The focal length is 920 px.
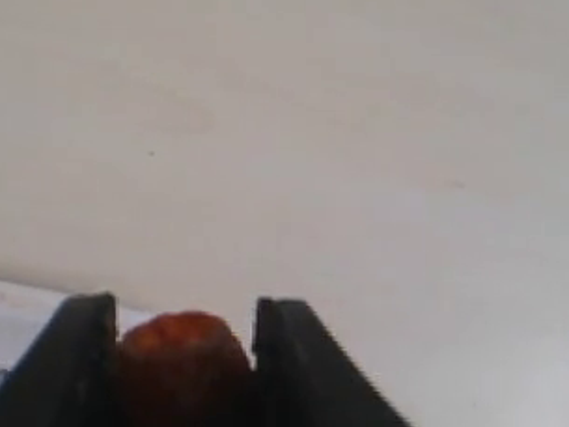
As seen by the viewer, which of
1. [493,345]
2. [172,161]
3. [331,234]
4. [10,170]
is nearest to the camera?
[10,170]

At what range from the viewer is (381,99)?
26.4cm

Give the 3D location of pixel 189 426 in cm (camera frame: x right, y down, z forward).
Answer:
(-1.2, 2.6, 11.5)

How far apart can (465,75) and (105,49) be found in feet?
0.371

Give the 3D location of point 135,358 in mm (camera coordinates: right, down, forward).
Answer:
(-19, 18, 116)

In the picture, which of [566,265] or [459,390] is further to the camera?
[566,265]

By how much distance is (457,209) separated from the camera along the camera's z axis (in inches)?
10.80

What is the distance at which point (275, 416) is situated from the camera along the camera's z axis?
0.105 m

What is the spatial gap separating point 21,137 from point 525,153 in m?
0.155

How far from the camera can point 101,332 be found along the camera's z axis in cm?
10.5

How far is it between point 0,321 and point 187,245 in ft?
0.168

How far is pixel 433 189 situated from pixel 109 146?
0.098m

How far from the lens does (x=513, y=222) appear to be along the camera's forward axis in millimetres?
284

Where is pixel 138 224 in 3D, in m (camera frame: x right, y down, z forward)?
(-0.036, 0.003, 0.225)

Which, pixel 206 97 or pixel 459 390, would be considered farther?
pixel 459 390

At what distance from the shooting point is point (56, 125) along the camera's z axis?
0.217 m

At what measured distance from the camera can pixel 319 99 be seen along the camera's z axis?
0.254 m

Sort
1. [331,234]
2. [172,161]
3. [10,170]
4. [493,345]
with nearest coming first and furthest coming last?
[10,170] → [172,161] → [331,234] → [493,345]

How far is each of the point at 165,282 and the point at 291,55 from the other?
7.2 centimetres

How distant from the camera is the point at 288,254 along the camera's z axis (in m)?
0.245

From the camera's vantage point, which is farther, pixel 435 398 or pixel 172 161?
pixel 435 398

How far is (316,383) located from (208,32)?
158 mm

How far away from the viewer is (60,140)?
0.711 feet
